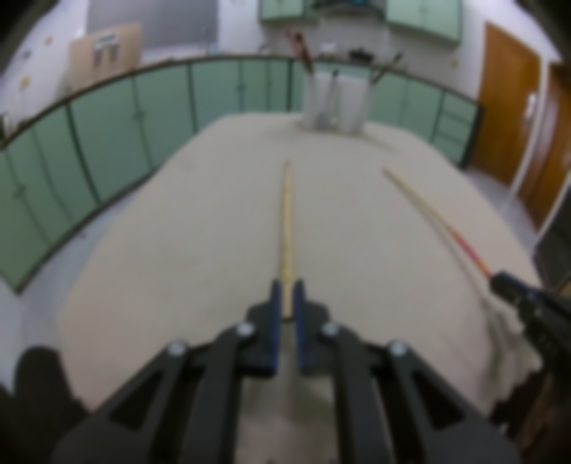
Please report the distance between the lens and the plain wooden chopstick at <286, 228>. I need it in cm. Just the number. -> 18.3
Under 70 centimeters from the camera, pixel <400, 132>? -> yes
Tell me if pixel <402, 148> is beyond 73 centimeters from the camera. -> no
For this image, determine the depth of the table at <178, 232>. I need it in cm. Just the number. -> 19.1
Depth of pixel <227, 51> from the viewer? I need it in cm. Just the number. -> 170.1
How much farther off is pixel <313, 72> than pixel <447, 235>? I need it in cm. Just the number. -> 14.3
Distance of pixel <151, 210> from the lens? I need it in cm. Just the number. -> 21.6
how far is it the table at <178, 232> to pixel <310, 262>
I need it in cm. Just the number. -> 12.5
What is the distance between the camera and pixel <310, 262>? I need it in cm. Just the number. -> 17.1
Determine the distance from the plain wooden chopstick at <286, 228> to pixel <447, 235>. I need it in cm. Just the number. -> 18.3
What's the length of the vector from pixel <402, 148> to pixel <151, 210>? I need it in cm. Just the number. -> 46.3
